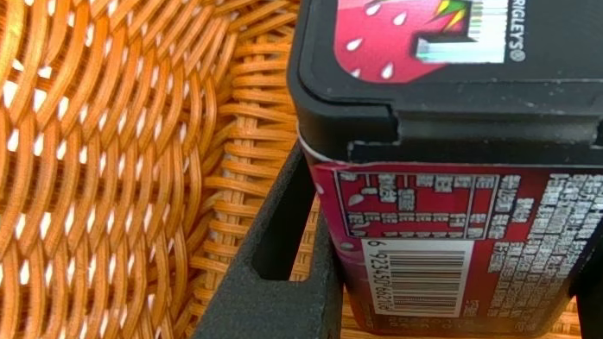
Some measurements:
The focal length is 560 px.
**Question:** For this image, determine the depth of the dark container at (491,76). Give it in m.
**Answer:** 0.059

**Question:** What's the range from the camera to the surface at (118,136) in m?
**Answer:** 0.138

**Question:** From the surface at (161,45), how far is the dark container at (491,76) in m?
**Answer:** 0.104

